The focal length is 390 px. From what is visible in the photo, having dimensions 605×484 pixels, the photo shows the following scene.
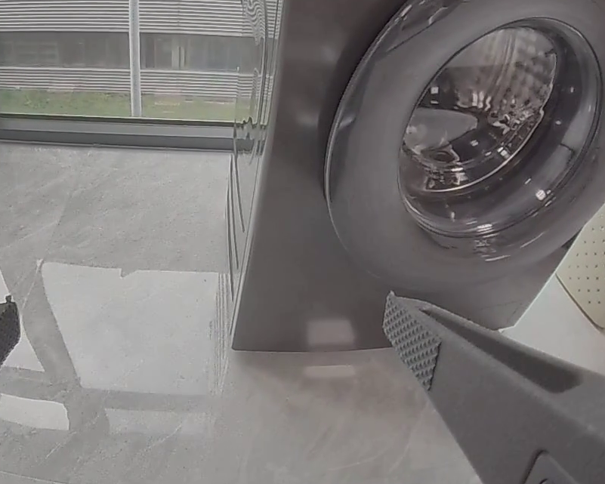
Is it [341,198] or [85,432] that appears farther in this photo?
[85,432]

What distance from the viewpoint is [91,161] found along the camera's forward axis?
1015mm

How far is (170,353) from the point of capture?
688 mm

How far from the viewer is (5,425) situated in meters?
0.51

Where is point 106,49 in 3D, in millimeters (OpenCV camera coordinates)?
(-555, -536, 934)

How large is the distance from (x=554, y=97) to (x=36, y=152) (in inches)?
49.46

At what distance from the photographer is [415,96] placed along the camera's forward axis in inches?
15.26

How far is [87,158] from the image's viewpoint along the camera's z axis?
1.02 meters

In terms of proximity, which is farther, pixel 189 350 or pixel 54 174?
pixel 54 174

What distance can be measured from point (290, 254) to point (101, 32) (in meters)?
0.87

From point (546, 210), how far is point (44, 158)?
1200mm

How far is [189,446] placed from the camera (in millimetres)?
588

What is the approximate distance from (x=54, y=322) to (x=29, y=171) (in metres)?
0.53

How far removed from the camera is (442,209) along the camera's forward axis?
1.938ft

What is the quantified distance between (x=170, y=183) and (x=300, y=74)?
74.5cm

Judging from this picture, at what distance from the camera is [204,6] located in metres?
0.91

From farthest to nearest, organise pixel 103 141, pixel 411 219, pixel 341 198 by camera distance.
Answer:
1. pixel 103 141
2. pixel 411 219
3. pixel 341 198

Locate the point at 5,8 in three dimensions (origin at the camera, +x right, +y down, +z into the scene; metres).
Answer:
(-0.833, -0.625, 0.762)

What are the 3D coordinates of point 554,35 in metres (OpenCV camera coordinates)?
(0.329, -0.223, 0.421)

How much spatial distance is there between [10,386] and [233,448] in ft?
1.21

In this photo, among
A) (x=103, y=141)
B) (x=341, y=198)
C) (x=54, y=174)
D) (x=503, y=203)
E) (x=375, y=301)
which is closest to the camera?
(x=341, y=198)

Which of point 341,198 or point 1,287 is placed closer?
point 341,198

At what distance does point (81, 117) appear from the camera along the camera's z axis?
3.497 feet
